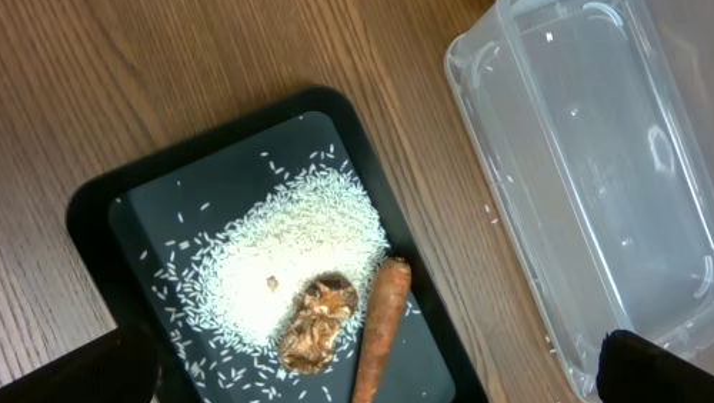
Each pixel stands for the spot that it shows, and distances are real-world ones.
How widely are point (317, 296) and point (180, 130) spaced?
148 mm

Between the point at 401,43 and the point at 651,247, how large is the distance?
27.5cm

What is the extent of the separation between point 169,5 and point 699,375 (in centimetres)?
35.1

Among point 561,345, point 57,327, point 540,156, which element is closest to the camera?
point 540,156

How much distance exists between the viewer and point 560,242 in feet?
1.09

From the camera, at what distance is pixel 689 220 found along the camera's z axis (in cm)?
39.3

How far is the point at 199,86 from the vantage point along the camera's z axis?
0.33 metres

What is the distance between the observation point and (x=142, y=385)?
9.4 cm

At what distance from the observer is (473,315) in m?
0.36

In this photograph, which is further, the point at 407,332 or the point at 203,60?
the point at 407,332

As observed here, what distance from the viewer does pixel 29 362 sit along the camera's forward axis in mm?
310

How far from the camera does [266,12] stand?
13.10 inches

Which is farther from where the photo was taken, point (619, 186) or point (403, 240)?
point (619, 186)

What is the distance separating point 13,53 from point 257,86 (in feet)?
0.51

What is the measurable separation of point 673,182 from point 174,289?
41.3 centimetres

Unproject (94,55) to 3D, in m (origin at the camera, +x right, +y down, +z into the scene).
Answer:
(-0.175, -0.098, 0.313)

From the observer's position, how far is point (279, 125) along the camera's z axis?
33.4 centimetres

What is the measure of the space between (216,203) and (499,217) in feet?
0.70

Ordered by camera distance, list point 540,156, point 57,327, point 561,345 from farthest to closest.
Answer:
1. point 561,345
2. point 57,327
3. point 540,156

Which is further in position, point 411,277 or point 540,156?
point 411,277

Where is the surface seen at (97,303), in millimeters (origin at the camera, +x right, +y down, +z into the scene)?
(-171, 67, 316)

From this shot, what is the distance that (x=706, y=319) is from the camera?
397 millimetres

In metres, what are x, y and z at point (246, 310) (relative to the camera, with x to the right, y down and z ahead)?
(-0.077, 0.076, 0.332)
